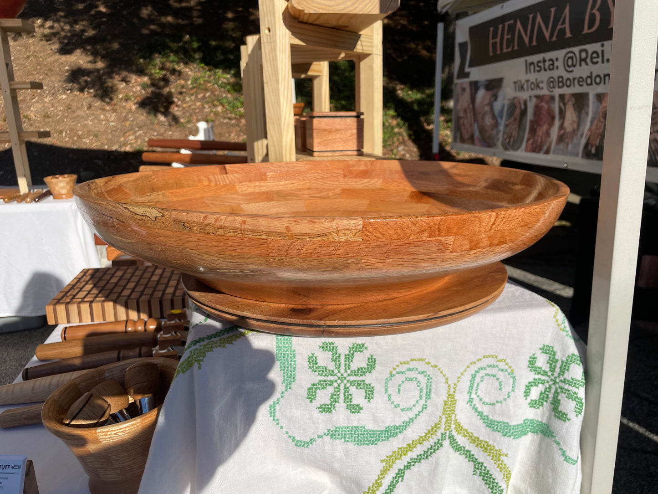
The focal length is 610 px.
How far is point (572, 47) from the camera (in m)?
1.733
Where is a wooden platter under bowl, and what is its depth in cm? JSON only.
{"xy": [359, 315], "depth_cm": 55.9}
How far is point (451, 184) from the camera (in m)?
0.780
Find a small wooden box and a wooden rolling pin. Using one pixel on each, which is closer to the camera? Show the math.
Small wooden box: pixel (334, 133), depth ≈ 122.3 cm
Wooden rolling pin: pixel (84, 362), depth ≈ 90.2 cm
Comparison: 90.2 < 122.3
Answer: wooden rolling pin
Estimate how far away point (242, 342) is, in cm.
58.9
